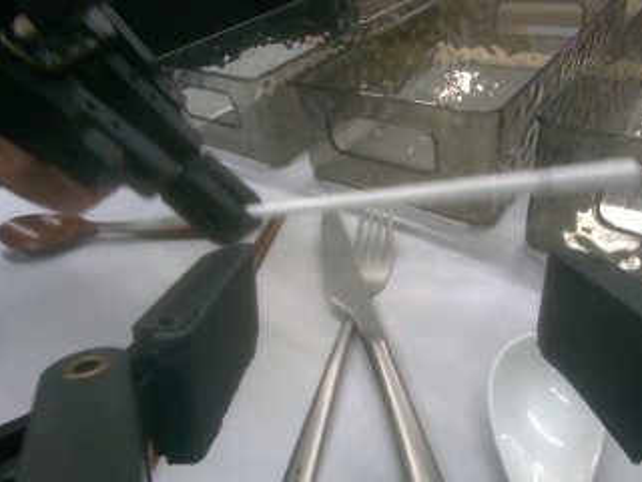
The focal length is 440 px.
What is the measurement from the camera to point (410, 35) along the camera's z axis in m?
0.407

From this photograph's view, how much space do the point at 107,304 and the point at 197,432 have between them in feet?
0.783

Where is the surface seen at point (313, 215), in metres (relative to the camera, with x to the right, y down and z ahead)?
(-0.004, -0.018, 0.308)

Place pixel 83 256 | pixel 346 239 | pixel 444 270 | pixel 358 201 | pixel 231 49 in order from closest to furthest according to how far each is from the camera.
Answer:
1. pixel 358 201
2. pixel 444 270
3. pixel 346 239
4. pixel 83 256
5. pixel 231 49

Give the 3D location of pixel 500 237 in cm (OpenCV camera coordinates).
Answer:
(10.7, -0.2, 25.2)

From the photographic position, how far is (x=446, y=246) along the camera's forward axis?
256 mm

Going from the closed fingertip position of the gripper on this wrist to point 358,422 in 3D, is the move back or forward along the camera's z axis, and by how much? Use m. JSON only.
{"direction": "forward", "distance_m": 0.074}

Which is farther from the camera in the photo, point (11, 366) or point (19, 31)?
point (11, 366)

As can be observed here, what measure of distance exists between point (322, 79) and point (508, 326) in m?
0.222

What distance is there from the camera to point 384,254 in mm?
260

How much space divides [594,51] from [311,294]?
274 mm

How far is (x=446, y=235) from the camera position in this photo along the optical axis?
26.3 centimetres

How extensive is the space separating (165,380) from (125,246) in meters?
0.284

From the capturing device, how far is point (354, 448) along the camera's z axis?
177mm

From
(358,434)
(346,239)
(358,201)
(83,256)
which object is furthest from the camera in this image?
(83,256)

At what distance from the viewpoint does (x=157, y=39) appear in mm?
612

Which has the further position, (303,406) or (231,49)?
(231,49)

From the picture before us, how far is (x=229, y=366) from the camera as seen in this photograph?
8.3 centimetres

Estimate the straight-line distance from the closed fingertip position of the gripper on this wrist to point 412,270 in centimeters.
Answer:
14.1

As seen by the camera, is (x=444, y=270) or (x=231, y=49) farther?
(x=231, y=49)

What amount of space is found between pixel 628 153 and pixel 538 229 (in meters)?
0.065

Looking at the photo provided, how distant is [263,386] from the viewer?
0.688ft

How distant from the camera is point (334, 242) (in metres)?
0.266

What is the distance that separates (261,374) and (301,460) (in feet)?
0.167

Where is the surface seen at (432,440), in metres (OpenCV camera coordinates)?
(0.045, 0.080, 0.172)

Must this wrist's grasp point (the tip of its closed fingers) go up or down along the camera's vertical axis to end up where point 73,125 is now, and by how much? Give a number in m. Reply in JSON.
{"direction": "up", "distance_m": 0.046}

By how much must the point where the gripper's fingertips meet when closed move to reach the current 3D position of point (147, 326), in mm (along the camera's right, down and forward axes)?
(-45, 7, -42)
